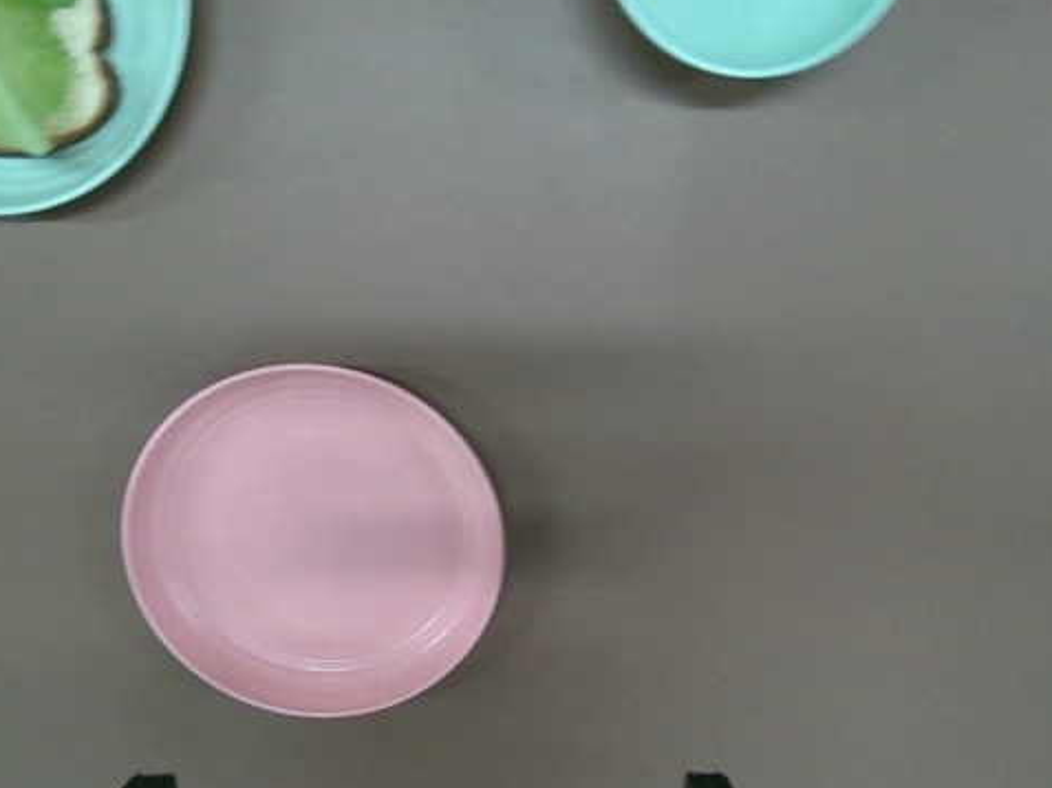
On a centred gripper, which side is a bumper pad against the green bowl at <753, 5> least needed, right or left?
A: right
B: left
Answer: B
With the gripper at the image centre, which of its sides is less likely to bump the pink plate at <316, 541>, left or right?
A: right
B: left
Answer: A
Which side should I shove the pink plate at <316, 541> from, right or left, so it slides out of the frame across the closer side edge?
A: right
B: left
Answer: A
